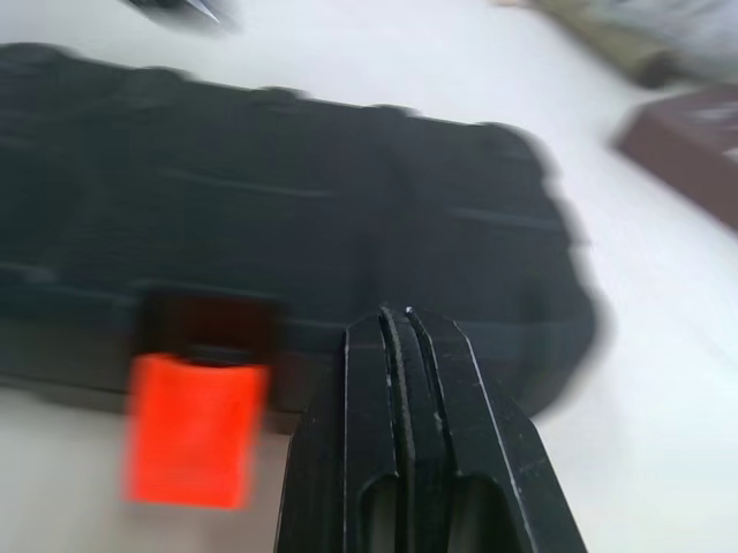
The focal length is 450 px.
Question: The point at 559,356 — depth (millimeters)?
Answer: ~131 millimeters

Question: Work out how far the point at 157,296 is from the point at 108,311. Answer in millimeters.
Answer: ~12 millimeters

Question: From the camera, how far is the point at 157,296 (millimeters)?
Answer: ~116 millimeters

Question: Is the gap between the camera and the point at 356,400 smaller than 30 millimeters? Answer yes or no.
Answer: no

